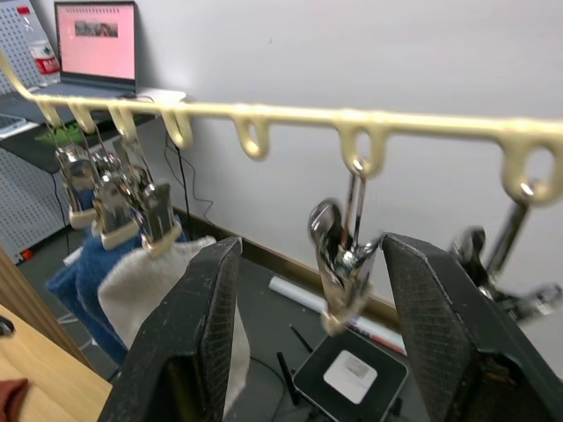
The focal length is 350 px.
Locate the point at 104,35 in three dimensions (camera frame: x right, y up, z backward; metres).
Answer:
(-0.544, 0.531, -1.038)

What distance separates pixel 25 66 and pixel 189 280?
1.479 metres

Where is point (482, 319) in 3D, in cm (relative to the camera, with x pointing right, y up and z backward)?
(3.7, -2.0, -6.2)

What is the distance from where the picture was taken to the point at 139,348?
0.061 meters

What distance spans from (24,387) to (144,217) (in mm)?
257

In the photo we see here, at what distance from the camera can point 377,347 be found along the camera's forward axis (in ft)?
3.129

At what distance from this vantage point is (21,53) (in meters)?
1.147

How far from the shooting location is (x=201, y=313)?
0.066 metres

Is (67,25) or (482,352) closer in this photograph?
(482,352)

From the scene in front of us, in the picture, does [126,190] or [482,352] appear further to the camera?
[126,190]

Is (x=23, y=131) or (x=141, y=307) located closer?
(x=141, y=307)

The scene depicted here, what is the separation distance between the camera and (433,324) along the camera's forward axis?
2.79 inches

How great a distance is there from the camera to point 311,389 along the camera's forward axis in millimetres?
874

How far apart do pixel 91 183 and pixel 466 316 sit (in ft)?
0.651

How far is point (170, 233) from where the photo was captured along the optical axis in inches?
6.98

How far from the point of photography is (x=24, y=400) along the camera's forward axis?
29.0 centimetres

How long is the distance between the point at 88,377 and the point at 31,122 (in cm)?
85.7

